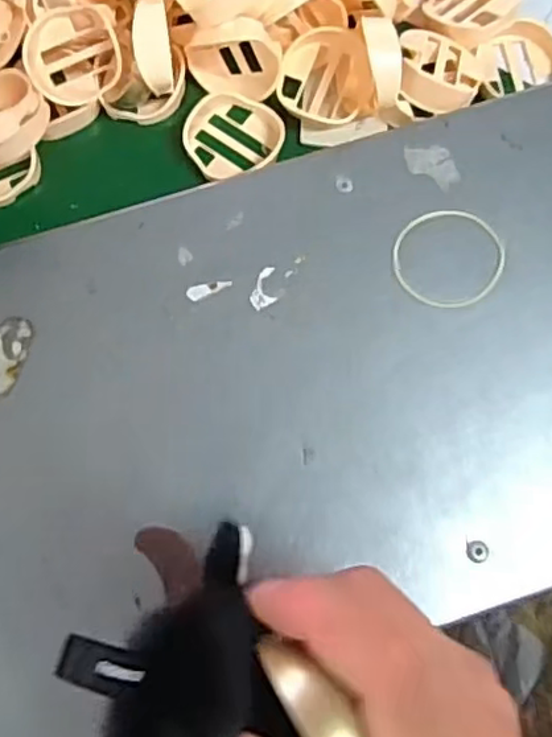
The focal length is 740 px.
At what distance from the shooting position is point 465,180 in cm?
40.7

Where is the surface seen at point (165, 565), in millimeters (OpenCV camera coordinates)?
(-35, 59, 243)

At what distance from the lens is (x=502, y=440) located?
38.5 cm

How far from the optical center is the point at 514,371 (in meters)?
0.39

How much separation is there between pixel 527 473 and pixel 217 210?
20.0 centimetres

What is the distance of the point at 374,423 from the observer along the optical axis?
1.244 ft

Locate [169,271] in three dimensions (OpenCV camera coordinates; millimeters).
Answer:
(-57, -52, 389)

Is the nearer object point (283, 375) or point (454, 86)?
point (283, 375)

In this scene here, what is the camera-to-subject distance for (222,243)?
1.291 ft

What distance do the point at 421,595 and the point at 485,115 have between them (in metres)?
0.25

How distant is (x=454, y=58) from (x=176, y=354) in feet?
0.81

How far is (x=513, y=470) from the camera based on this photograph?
38.2 centimetres

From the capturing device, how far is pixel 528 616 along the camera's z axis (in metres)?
0.77

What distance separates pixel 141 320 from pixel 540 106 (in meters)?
0.25

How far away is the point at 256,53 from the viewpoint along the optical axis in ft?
1.38

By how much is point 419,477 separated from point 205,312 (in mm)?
130

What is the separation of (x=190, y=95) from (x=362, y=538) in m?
0.27

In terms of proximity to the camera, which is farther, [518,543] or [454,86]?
[454,86]

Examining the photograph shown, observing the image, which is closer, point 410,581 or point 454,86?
point 410,581

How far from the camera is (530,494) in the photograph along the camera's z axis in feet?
1.24

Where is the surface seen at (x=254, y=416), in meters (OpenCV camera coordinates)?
(-0.012, 0.021, 0.372)
